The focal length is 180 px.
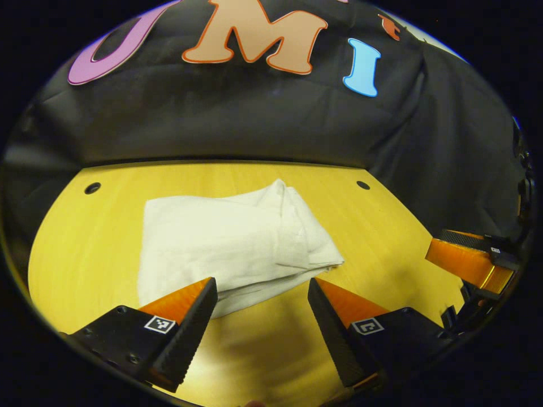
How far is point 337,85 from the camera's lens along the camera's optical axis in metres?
0.38

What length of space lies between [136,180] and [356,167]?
724 millimetres

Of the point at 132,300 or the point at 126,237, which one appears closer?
the point at 132,300

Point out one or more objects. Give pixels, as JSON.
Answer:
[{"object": "wooden table", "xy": [91, 249]}, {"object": "white trousers", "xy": [235, 243]}]

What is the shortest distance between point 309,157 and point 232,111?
29.0 cm

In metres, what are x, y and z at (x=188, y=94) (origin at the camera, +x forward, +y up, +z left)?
(0.305, 0.279, 0.182)

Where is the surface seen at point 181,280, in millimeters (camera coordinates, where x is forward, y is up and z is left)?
(177, -103, 106)

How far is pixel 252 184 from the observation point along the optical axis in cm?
43.1

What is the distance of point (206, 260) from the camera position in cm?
20.4

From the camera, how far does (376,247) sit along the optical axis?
0.33 meters

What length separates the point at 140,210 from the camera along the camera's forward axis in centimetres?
29.6

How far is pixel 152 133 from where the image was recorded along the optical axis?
346mm

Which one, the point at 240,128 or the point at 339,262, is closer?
the point at 339,262

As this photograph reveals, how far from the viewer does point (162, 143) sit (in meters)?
0.38

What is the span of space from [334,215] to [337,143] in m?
0.29

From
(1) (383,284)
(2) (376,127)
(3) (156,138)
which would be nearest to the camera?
(1) (383,284)

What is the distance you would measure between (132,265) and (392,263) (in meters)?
0.48

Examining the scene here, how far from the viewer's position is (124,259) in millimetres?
206
